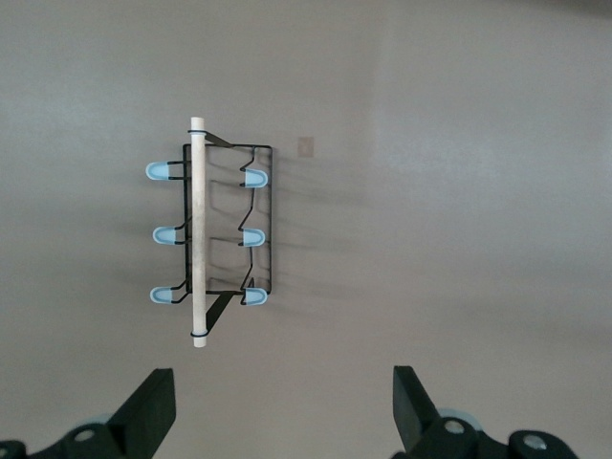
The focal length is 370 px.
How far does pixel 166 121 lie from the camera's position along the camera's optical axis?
1.796 feet

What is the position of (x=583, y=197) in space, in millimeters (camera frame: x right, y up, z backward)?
(427, 56, -571)

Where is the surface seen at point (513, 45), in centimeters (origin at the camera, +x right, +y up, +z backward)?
(30.0, 27.7, -54.0)

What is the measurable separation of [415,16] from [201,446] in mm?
752

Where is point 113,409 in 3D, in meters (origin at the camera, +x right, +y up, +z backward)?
(-0.321, -0.289, -0.602)

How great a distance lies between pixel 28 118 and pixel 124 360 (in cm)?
39.7

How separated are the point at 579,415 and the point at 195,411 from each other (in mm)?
641

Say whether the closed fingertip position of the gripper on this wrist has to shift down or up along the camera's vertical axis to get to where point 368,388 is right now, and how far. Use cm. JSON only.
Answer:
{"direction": "down", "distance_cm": 19.3}

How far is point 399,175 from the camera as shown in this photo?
0.56 metres

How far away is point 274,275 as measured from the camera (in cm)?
58.1

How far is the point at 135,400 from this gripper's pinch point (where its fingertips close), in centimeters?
6.3

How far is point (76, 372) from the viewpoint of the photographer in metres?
0.59

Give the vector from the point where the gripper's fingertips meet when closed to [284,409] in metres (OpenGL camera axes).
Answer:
(-0.030, -0.228, -0.444)

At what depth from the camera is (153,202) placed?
563mm

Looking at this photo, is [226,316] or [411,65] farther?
[226,316]

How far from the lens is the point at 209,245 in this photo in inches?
22.55

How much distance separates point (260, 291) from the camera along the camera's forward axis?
42.8 centimetres

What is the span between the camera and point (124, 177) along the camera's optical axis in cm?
55.8

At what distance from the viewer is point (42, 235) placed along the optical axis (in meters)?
0.57

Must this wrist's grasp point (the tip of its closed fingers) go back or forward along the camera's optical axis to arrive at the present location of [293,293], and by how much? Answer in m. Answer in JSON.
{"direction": "forward", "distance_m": 0.420}

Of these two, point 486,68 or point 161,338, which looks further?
point 161,338

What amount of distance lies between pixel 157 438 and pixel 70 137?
0.56 m

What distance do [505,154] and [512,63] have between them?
132mm

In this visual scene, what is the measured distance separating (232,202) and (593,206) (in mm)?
559
